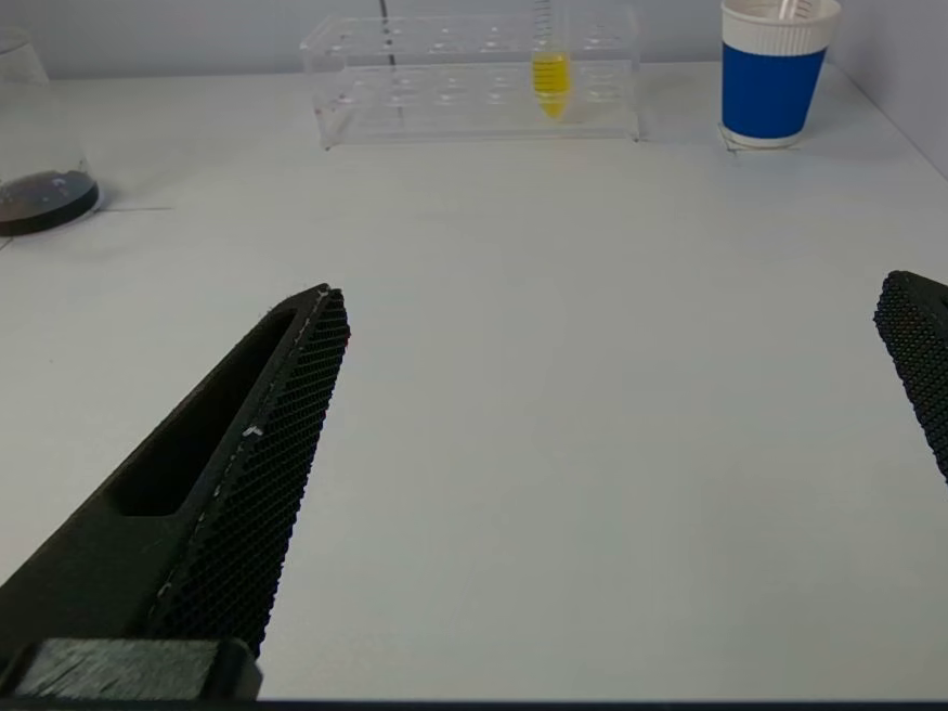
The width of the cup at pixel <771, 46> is 6.2 cm.
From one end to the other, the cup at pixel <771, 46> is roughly 8.8 cm.
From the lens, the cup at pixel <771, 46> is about 45.1 cm away.
